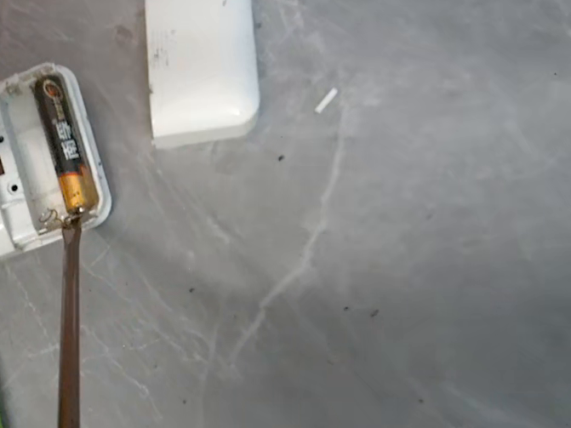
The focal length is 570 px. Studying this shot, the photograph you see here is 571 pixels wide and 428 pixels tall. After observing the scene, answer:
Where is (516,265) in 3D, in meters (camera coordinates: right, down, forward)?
(0.059, 0.015, 0.196)

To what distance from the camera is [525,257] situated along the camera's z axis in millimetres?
197

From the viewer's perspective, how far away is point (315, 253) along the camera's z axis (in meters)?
0.193

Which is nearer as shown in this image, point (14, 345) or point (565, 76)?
point (14, 345)

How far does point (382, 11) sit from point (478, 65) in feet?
0.107

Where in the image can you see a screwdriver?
(70, 345)

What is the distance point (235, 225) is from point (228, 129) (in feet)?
0.096

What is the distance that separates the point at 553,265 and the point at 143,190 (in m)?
0.118

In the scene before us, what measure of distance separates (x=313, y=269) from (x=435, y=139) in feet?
0.168

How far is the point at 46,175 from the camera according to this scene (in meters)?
0.179

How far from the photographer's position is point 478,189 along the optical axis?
20.2 centimetres

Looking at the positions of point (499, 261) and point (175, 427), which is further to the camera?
point (499, 261)

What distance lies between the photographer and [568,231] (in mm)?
200

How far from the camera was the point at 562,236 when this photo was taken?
0.200 metres

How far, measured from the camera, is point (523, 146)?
20.7cm

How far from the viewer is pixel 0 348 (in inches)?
6.84

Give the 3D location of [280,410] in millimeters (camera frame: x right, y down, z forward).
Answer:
(-2, 55, 178)
